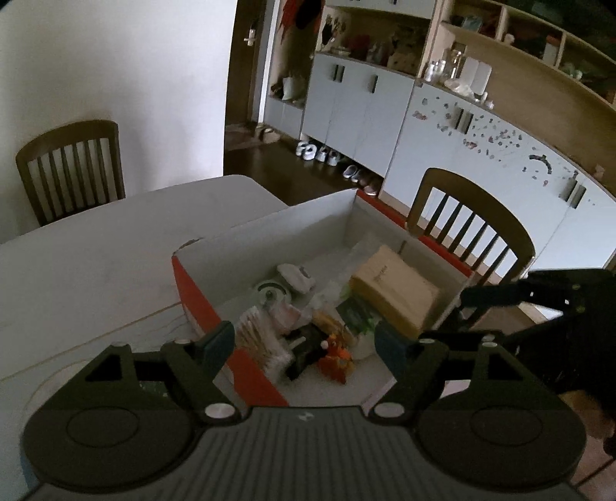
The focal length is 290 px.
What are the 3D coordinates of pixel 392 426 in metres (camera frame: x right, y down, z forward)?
(0.019, 0.037, 0.053)

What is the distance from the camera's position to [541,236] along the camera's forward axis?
1.290 m

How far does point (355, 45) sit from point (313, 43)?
36.8 cm

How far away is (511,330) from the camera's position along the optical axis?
1.439 metres

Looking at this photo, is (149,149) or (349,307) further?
(149,149)

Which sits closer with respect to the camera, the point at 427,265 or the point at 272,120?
the point at 427,265

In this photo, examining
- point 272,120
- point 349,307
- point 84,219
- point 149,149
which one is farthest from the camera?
point 272,120

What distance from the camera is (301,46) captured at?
2309mm

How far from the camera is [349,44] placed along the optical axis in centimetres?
205.5

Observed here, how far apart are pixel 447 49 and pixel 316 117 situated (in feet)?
4.199

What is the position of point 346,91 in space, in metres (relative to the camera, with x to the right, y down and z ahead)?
(0.320, -1.293, 1.978)

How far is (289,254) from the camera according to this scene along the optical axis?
39.3cm

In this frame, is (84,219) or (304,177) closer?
(84,219)

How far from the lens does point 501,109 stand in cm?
139.9

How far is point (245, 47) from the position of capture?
7.602ft

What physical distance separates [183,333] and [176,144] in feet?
3.552

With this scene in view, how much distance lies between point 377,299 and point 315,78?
2.405 metres

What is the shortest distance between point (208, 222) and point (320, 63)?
222.3 cm

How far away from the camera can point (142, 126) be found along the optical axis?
3.139 feet

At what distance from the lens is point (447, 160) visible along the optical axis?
1617mm

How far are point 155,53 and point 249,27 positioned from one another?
2.064m

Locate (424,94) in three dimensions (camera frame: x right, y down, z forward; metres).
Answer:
(0.766, -1.042, 1.537)

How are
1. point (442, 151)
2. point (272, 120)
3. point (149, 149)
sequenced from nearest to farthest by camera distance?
point (149, 149) < point (442, 151) < point (272, 120)
